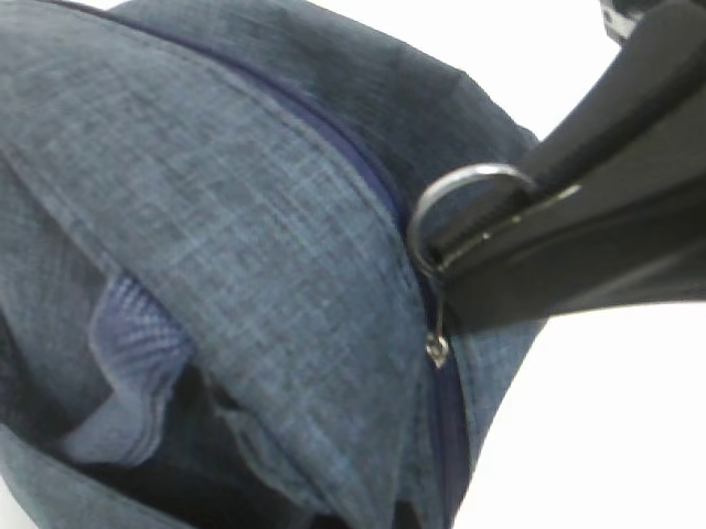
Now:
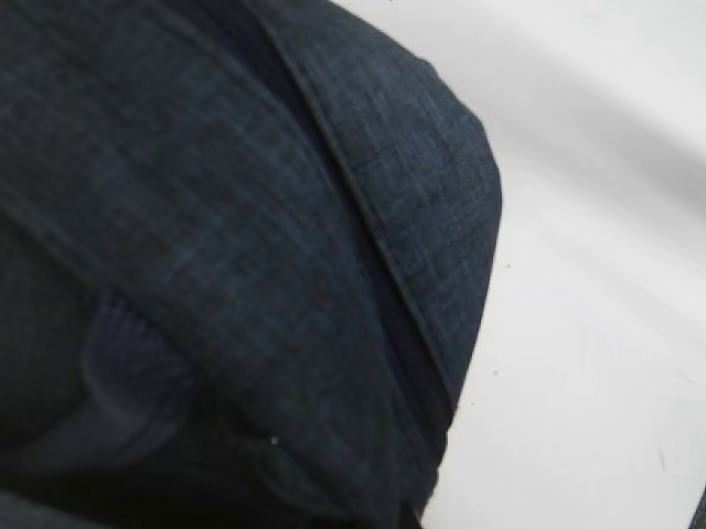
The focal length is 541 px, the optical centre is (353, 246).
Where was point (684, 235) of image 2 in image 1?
out of view
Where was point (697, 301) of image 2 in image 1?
out of view
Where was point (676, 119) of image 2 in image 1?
out of view
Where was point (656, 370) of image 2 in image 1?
out of view
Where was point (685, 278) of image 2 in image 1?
out of view
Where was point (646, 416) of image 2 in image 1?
out of view
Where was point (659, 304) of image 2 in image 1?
out of view
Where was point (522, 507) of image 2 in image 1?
out of view
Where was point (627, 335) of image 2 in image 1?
out of view
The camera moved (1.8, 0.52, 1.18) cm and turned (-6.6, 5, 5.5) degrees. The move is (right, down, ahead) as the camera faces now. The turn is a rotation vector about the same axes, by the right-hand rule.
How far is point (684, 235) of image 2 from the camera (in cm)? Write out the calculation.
Match in image 1: out of view, so can't triangulate
Depth ≈ 37.0 cm
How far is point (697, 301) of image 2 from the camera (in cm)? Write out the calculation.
Match in image 1: out of view, so can't triangulate
Depth ≈ 34.4 cm
